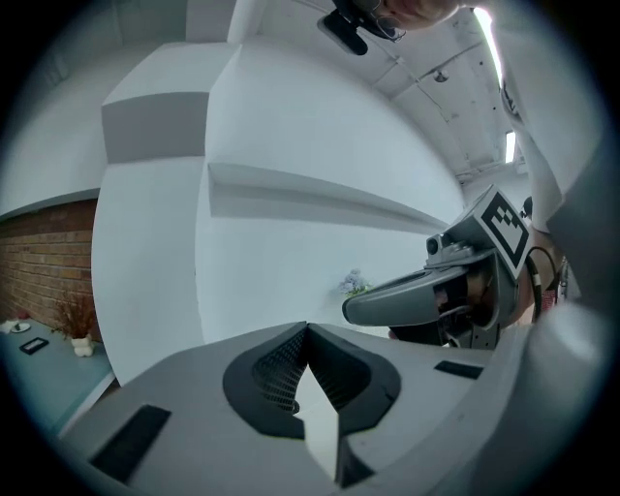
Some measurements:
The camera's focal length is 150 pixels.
The offset in depth of the spot at pixel 281,323 relative to the spot at pixel 201,144 is 27.6 centimeters.
For the spot at pixel 318,294 versus the spot at pixel 312,334, closer to the camera is the spot at pixel 312,334.
The depth of the spot at pixel 390,158 is 87.1 centimeters.
From where the picture was taken, the spot at pixel 220,211 is about 51.5 centimeters away.
The actual distance between the spot at pixel 281,323 and the spot at pixel 220,211 is close to 53.2 centimeters.
